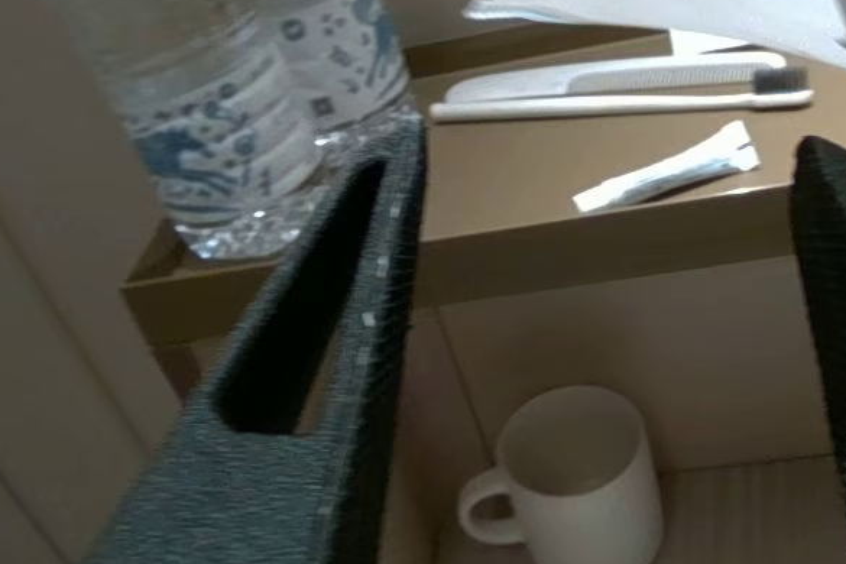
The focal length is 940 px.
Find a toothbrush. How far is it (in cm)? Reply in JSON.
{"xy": [780, 86], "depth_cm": 39.3}
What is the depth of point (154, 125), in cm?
35.8
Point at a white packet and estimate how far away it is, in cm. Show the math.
Location: (722, 155)
Opposite edges: (603, 209), (751, 141)
Span in pixels = √((751 − 603)² + (209 − 141)²) = 163 px
Real span ≈ 6.3 cm
Depth = focal length × real span / span in pixels = 940 × 6.3 / 163 = 36.3 cm
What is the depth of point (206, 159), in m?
0.365
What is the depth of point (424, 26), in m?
0.512
